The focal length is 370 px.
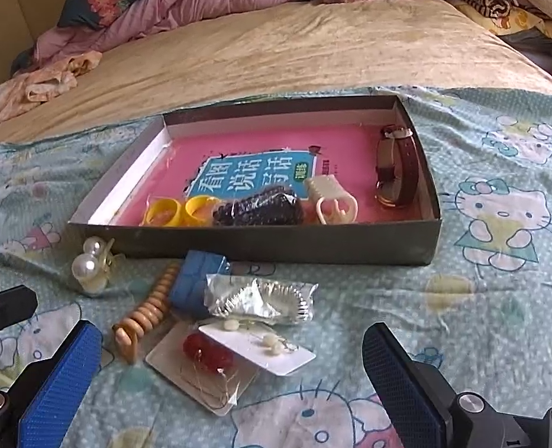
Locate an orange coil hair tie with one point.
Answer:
[146, 315]

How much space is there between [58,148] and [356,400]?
0.59 meters

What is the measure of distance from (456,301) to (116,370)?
23.4cm

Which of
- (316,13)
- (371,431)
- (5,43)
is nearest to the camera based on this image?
(371,431)

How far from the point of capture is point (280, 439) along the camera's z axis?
0.17m

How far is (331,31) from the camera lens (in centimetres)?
84.0

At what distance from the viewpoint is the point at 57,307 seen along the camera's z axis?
0.863 feet

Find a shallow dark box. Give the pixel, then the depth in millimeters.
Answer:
[258,244], 257 millimeters

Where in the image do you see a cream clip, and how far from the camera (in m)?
[332,200], 0.239 m

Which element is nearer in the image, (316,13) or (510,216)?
(510,216)

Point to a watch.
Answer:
(397,165)

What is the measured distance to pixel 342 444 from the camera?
16.7 cm

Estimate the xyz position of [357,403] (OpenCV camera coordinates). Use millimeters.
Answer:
(49, 101, 184)

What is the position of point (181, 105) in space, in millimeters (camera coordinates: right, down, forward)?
(-149, -193, 552)

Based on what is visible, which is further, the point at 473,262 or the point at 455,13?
the point at 455,13

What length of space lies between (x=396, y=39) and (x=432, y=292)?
27.92 inches

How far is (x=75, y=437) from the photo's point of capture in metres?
0.18

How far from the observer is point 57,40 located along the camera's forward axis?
1180 mm

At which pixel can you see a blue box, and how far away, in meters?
[199, 283], 0.237 meters

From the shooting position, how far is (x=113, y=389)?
20.3 cm

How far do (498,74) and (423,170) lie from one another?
425mm

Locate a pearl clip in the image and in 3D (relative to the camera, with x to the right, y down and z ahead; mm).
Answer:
[93, 265], at (-143, 33, 259)

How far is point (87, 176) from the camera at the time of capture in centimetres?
41.5
